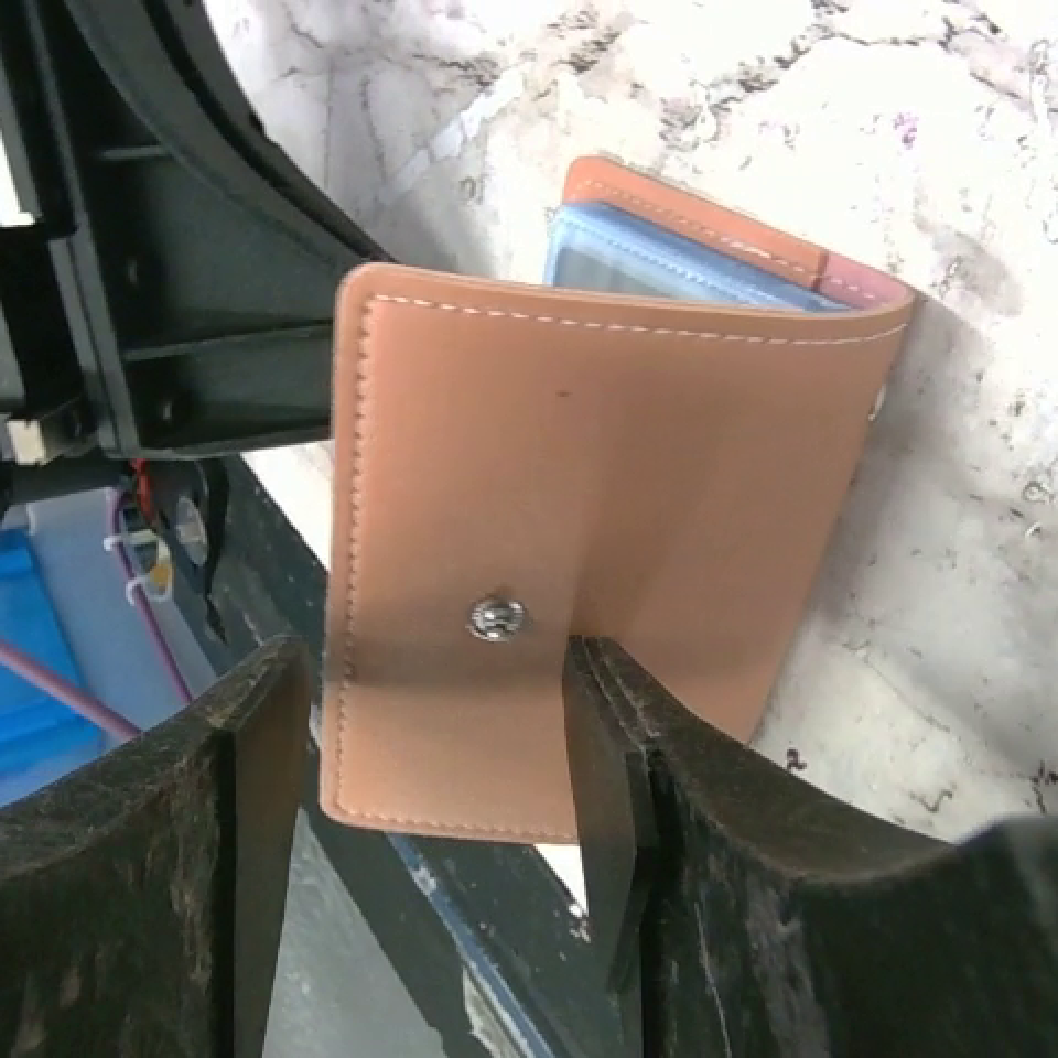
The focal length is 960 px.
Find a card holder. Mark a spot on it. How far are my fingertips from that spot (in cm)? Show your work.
Where the fingertips would meet: at (439, 653), depth: about 14.9 cm
Card holder: at (596, 441), depth: about 13.2 cm
Forward = object depth - fingertip depth = 13.2 - 14.9 = -1.7 cm
Right of the fingertips: about 2.2 cm
Down from the fingertips: about -3.1 cm
Straight-line distance = sqrt(forward^2 + right^2 + down^2) = sqrt((-1.7)^2 + 2.2^2 + (-3.1)^2) = 4.2 cm
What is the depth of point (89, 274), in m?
0.186
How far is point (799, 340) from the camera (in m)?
0.126
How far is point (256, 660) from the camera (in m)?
0.129
